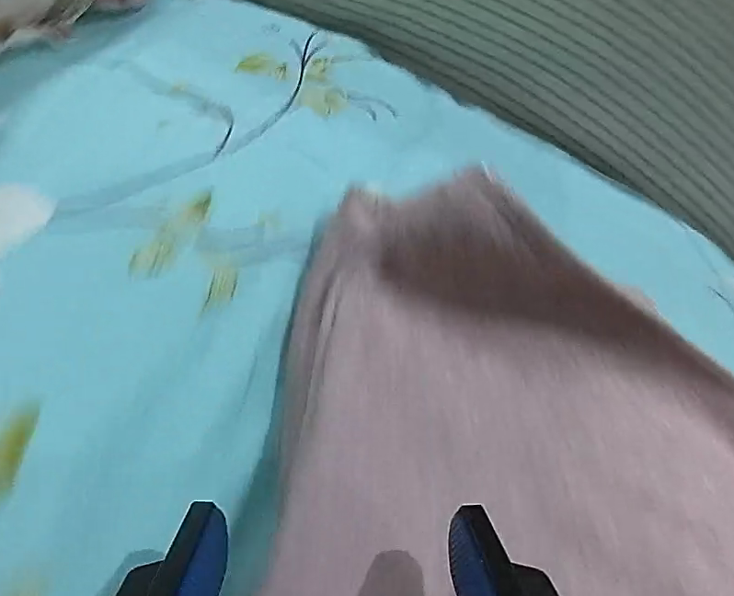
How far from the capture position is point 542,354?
0.216 metres

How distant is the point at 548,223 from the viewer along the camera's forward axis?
298 millimetres

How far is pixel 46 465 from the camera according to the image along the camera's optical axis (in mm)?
136

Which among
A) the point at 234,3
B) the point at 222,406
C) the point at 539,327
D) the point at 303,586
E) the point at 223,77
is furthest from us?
the point at 234,3

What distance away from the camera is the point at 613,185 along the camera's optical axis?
0.352 m

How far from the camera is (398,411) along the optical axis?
0.181 m

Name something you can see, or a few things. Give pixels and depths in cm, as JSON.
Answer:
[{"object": "mauve ribbed garment", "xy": [533, 489], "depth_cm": 18.1}]

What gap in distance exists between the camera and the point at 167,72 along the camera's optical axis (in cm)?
27.9

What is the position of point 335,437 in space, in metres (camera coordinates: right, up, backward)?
(-0.009, -0.042, -0.166)

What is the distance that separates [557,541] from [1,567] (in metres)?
0.171

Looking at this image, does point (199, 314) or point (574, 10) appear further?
point (574, 10)

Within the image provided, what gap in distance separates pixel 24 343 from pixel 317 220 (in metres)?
0.128

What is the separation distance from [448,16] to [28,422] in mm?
352

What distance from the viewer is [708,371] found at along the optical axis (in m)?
0.237

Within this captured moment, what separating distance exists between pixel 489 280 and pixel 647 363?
8.6 centimetres

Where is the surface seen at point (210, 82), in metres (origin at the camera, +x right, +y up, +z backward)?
(-0.082, 0.118, -0.282)

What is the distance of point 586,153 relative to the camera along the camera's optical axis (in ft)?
1.225
